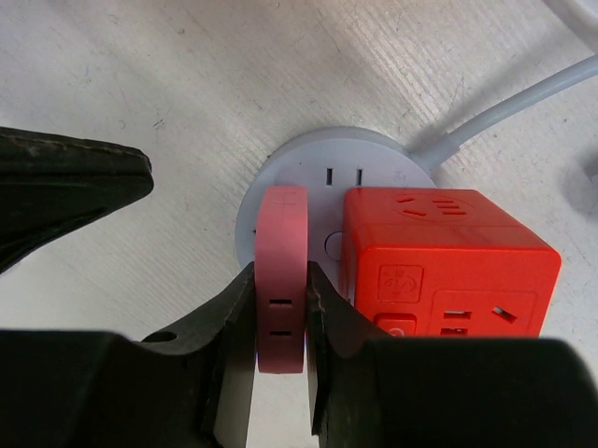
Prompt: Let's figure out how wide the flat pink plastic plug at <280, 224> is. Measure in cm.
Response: Around 1.6 cm, I'd say.

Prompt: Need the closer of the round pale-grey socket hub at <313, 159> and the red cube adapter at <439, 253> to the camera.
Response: Should be the red cube adapter.

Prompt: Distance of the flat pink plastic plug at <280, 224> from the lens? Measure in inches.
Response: I'd say 4.6 in.

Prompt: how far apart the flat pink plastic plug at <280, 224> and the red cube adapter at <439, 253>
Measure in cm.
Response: Around 4.8 cm, point to point.

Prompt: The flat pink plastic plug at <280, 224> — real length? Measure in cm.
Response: Roughly 6.8 cm.

